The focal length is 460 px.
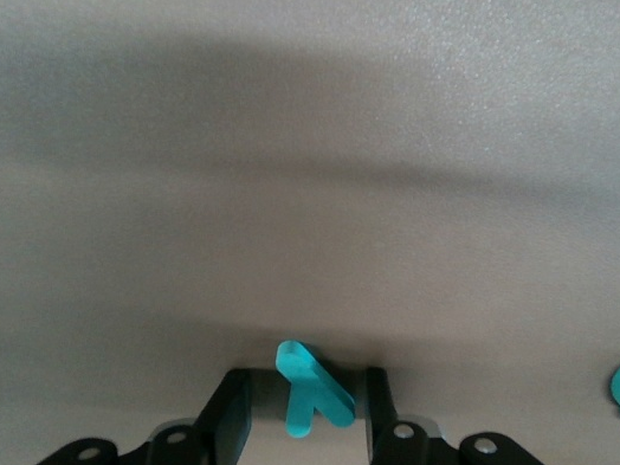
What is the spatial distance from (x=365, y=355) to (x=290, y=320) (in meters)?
0.03

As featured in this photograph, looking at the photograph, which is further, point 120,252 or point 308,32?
point 120,252

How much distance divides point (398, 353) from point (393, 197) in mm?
54

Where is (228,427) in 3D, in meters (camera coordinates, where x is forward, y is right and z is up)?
(0.137, -0.024, -0.057)

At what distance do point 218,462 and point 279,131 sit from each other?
9.1cm

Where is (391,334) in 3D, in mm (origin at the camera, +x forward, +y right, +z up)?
(149, 26, -33)

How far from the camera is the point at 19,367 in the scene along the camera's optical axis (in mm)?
158

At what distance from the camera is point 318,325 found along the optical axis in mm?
149

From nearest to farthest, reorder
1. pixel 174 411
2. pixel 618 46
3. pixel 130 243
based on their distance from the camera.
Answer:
pixel 618 46
pixel 130 243
pixel 174 411

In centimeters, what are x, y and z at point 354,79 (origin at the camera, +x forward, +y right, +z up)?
(12.3, 1.2, 4.1)

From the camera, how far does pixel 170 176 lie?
0.440ft

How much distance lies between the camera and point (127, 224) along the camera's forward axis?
140mm

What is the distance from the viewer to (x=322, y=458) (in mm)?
167

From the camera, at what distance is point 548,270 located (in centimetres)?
13.9

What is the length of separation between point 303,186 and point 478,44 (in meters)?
0.06

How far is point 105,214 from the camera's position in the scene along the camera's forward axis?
5.47 inches

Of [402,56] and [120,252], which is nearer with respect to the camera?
[402,56]

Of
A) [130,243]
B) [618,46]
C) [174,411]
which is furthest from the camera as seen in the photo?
[174,411]

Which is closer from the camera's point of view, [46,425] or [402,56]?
[402,56]

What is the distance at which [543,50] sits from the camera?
118 millimetres

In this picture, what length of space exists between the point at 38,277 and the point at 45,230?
0.65 inches

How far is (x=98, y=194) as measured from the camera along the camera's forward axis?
13.7 cm

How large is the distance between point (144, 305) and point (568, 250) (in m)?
0.13
